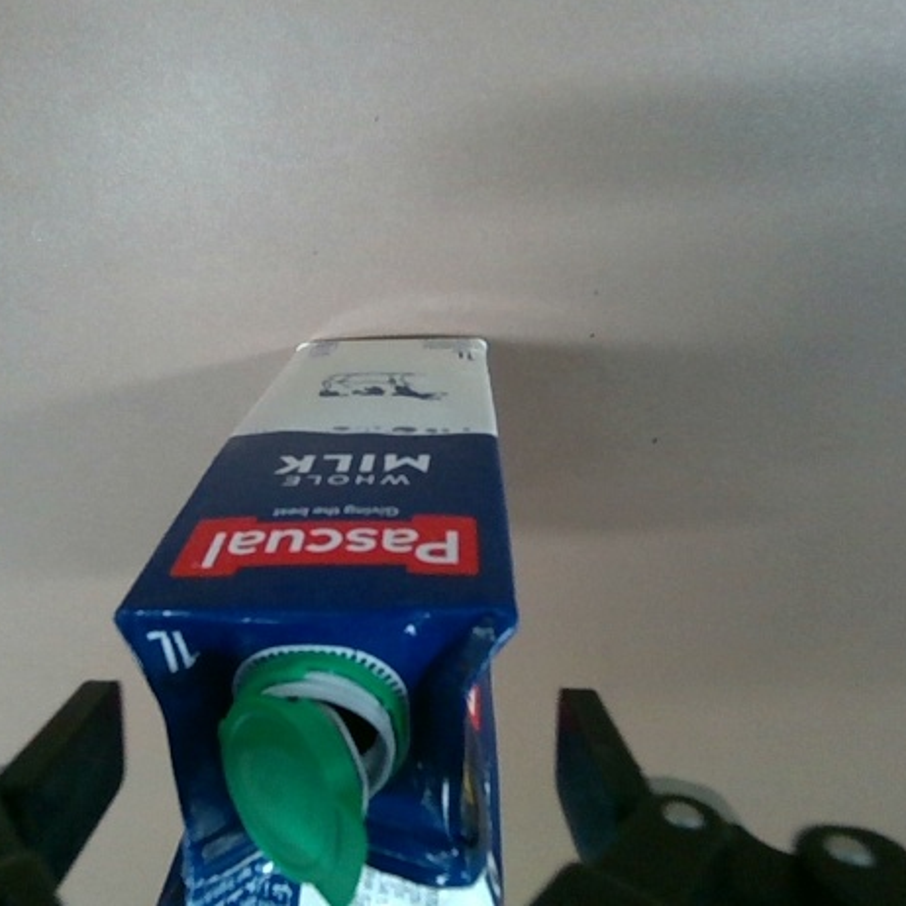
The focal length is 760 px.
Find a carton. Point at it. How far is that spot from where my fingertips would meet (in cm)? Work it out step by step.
Where the fingertips would meet: pixel (340, 731), depth ≈ 16.4 cm
Carton: pixel (342, 495), depth ≈ 16.4 cm
Forward = object depth − fingertip depth = 16.4 − 16.4 = 0.0 cm
Right of the fingertips ≈ 0.0 cm
Down from the fingertips ≈ -5.1 cm
Straight-line distance = √(forward² + right² + down²) = √(0.0² + 0.0² + (-5.1)²) = 5.1 cm
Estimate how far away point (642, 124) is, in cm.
26.8
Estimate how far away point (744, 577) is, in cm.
33.1
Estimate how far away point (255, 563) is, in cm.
13.8
